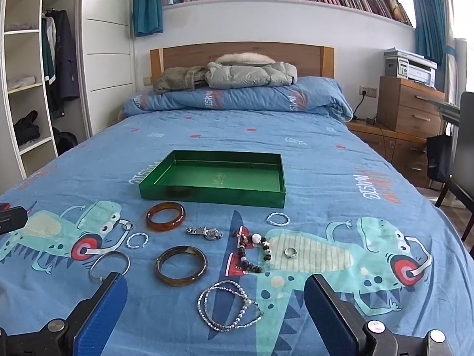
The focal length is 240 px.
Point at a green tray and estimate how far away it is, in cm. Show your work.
Location: (206, 177)
Edge pixels: (150, 172), (284, 181)
Size in pixels = √((284 − 150)² + (181 − 172)²) = 134 px
True size ≈ 31.4 cm
Distance = focal length × true size / size in pixels = 240 × 31.4 / 134 = 56.2 cm
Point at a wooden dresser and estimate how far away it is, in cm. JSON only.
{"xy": [406, 119], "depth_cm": 134.3}
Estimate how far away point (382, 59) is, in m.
1.452
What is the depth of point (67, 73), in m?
1.264
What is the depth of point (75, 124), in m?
1.592
